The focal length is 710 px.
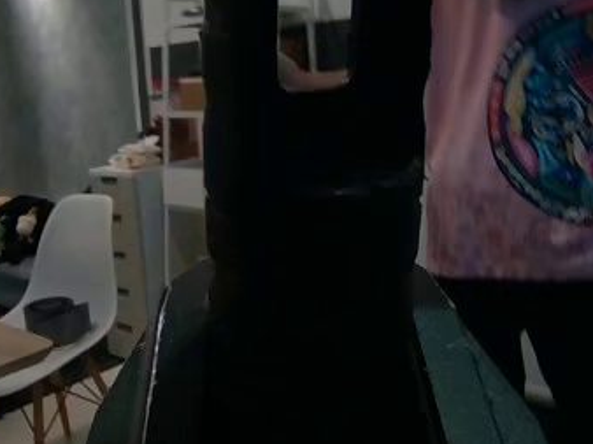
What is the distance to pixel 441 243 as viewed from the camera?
1.254 metres

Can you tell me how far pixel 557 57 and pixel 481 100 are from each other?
5.27 inches

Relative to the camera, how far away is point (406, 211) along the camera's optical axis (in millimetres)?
74

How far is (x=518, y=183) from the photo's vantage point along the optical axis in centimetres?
115.2

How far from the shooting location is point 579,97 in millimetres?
1080

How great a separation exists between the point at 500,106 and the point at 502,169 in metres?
0.101

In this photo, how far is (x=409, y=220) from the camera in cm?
7.5

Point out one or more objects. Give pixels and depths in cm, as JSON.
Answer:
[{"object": "person", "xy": [564, 90], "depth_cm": 109.1}]

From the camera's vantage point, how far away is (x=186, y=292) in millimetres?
89

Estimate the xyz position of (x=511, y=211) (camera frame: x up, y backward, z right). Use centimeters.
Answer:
(1.9, -116.8, 34.0)

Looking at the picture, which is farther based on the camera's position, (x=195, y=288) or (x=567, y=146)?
(x=567, y=146)

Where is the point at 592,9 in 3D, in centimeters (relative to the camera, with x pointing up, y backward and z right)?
(31.4, -105.7, 43.4)

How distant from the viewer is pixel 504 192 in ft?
3.838

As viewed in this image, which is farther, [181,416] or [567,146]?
[567,146]

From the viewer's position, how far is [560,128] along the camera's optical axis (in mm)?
1102
